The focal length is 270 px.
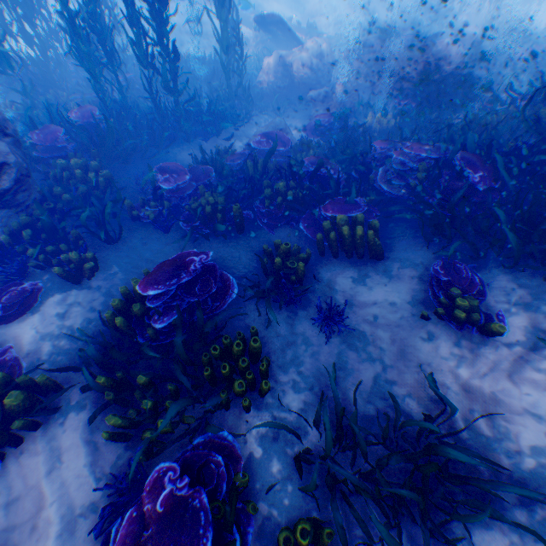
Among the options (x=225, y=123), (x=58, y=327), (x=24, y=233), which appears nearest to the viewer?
(x=58, y=327)

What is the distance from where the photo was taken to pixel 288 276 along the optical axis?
5.20 m

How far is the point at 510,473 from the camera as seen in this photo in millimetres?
2969

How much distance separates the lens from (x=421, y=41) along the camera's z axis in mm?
17047

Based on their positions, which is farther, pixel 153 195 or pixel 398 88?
pixel 398 88

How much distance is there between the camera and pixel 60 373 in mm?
3988

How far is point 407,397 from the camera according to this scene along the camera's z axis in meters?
3.60

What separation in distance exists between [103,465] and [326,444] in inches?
105

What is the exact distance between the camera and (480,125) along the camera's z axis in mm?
6230

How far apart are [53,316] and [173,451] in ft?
10.3

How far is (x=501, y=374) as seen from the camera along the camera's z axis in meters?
3.47

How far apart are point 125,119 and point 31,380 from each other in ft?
27.4

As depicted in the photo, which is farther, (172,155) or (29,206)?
(172,155)

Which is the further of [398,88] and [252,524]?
[398,88]

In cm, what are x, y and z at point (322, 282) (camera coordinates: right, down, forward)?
(91, 18, 500)

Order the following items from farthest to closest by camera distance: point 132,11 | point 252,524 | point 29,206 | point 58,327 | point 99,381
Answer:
point 132,11, point 29,206, point 58,327, point 99,381, point 252,524

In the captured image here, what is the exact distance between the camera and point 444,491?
3.01 m

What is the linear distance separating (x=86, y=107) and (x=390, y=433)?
34.1ft

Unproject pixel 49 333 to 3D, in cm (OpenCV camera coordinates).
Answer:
(-360, 98, 440)

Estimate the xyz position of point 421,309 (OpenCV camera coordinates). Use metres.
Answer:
(2.30, 0.56, 4.21)

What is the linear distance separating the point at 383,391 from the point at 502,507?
1496mm

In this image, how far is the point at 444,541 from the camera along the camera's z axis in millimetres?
2793

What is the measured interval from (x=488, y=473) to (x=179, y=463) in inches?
132
